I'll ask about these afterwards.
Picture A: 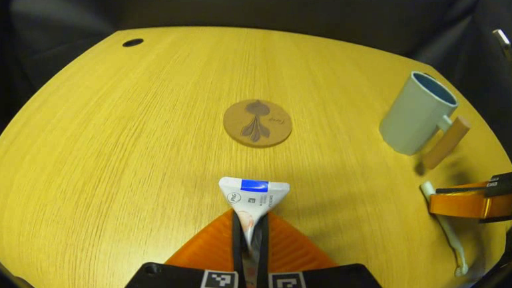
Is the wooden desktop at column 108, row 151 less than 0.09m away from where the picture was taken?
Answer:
Nope.
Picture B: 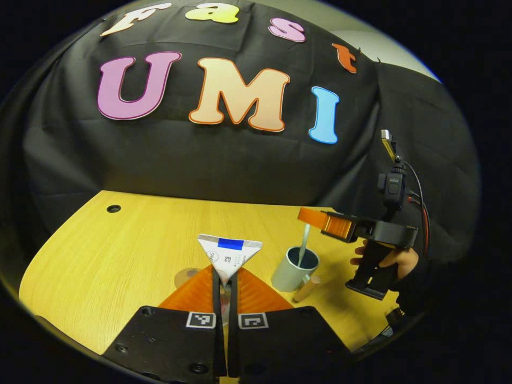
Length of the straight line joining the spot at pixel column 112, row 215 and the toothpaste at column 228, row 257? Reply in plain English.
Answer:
The distance is about 0.512m.
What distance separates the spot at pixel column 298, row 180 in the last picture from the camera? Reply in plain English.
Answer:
Looks like 0.763m.
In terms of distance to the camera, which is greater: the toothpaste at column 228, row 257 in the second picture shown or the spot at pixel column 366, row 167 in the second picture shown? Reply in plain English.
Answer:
I'd go with the spot at pixel column 366, row 167 in the second picture shown.
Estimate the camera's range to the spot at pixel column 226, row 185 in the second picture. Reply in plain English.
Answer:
Approximately 0.662m.
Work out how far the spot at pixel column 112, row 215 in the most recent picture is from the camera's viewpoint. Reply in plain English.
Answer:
Somewhere near 0.399m.
